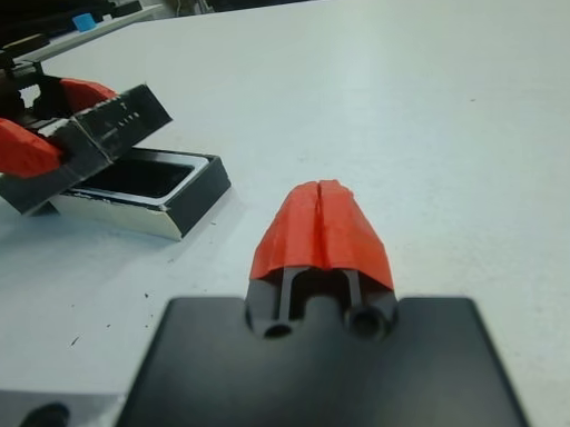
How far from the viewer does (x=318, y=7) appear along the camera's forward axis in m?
0.552

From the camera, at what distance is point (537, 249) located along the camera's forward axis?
12.2cm

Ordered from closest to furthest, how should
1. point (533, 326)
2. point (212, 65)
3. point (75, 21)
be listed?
point (533, 326) → point (212, 65) → point (75, 21)

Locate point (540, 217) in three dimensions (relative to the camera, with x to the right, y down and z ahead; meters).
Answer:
(0.110, 0.002, 0.133)

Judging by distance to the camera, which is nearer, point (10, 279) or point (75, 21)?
point (10, 279)

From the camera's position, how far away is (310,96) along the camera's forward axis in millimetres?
284

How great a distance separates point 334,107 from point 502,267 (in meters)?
0.179

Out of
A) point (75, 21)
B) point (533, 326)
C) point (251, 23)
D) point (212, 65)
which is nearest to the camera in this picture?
point (533, 326)

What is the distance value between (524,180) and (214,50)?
43.4 centimetres

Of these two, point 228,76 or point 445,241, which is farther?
point 228,76

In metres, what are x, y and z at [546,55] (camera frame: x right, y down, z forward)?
(0.208, -0.127, 0.246)

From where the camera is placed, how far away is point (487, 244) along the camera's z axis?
0.424ft

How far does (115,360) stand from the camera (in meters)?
0.131

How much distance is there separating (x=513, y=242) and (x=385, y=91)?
17.1 cm

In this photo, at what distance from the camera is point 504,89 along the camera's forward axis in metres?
0.219

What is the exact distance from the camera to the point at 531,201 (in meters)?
0.140

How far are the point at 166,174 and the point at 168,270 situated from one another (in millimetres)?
59

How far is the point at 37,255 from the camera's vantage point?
199mm

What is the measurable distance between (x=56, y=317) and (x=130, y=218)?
5.7cm

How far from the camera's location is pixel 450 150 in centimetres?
18.3

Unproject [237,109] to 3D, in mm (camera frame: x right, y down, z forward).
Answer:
(-41, -91, 297)

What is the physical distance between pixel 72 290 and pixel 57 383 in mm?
50

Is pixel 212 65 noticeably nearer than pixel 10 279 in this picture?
No
